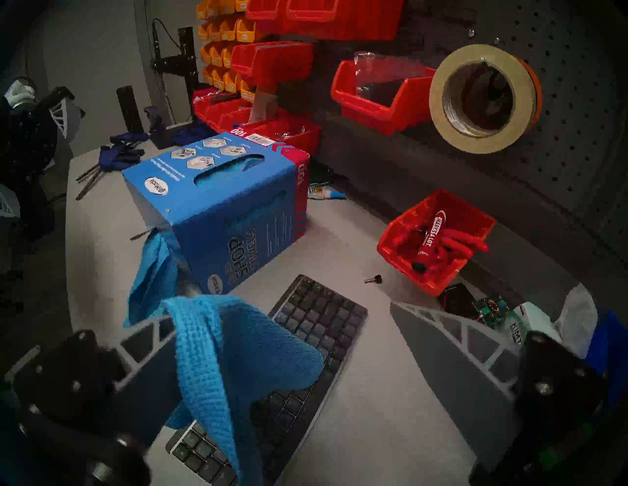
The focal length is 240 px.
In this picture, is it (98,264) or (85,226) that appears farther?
(85,226)

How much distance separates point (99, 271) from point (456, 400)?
569 mm

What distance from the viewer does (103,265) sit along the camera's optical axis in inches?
16.41

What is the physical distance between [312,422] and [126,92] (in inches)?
42.47

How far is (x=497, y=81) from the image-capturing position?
0.253 metres

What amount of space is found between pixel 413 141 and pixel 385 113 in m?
0.182

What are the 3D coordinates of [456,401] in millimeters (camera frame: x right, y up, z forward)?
(44, -49, 63)

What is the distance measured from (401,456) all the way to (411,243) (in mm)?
281

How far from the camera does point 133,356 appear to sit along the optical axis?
63 mm

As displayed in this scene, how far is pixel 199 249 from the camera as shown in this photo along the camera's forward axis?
0.301 m

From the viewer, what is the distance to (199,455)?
8.61 inches

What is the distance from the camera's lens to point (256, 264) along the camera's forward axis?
0.424 metres

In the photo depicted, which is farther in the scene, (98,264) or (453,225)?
(98,264)

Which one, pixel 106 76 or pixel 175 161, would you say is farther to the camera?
pixel 106 76

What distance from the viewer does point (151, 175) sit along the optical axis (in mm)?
318

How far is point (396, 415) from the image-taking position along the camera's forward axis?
0.284 m

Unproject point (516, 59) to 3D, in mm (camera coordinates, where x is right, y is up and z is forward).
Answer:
(195, 173, 167)

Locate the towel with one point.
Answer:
(238, 350)
